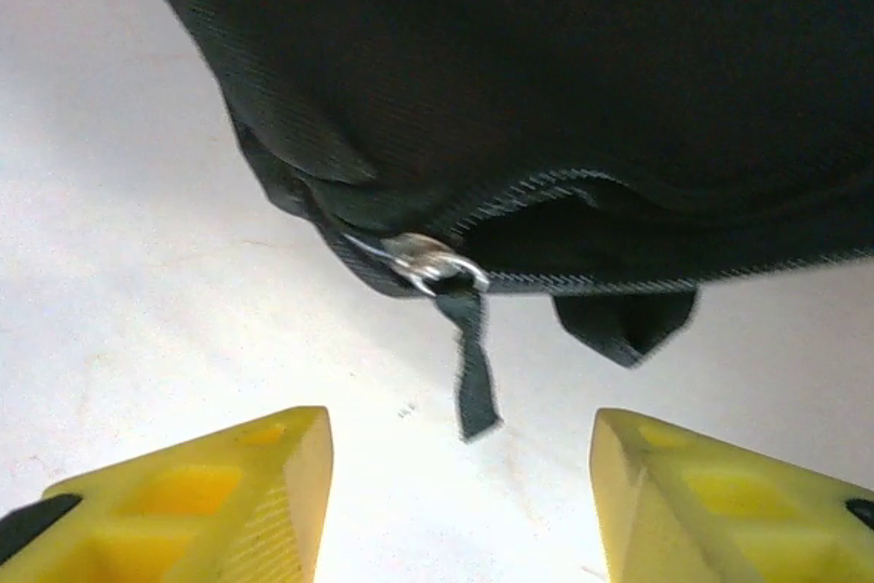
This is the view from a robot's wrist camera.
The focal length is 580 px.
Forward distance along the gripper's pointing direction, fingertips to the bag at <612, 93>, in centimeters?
6.0 cm from the fingertips.
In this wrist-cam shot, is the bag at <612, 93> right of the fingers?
yes
